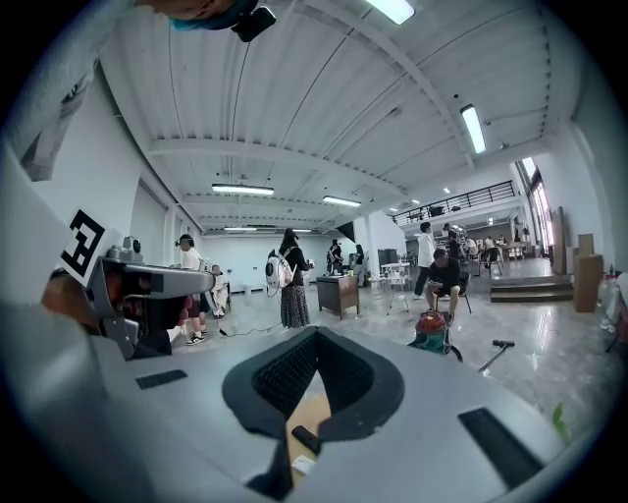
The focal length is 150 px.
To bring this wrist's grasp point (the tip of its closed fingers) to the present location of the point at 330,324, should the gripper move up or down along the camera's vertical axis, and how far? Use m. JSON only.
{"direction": "down", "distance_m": 1.161}

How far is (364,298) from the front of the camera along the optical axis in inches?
148.88

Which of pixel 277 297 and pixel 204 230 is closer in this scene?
pixel 277 297

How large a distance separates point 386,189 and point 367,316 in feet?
9.910

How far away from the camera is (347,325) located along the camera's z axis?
7.417 feet

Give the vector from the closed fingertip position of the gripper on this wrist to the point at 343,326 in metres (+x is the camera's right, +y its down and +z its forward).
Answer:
(0.456, 1.127, 2.125)

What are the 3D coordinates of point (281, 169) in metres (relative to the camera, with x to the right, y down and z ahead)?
(-0.680, -1.635, 2.634)

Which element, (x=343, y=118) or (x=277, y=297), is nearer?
(x=343, y=118)

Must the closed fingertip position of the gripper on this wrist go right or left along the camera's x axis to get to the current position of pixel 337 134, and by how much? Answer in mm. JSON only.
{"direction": "right", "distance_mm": 320}

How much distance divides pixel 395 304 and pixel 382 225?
331.9 centimetres

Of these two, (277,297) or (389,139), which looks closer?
(389,139)

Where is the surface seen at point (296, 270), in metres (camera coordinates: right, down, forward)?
(-0.269, 0.243, 2.061)

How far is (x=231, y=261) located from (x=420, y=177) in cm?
674.3

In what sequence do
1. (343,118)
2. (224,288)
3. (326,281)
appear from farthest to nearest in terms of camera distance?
1. (224,288)
2. (326,281)
3. (343,118)

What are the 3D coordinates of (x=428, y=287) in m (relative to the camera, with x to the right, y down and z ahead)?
(1.787, 0.541, 2.007)

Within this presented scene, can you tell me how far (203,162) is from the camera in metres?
1.972

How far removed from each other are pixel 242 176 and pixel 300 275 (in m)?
1.859

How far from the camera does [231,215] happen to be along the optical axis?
4.649 metres

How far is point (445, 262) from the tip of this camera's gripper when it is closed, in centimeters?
243.7

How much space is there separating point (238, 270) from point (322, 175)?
4.650m

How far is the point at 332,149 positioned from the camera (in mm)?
2203

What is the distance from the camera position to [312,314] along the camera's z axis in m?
2.951

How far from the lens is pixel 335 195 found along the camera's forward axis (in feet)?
13.084

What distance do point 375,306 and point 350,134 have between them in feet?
10.720

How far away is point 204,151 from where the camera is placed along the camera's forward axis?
1522mm

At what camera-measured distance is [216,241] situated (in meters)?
5.211

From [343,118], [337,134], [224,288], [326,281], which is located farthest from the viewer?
[224,288]
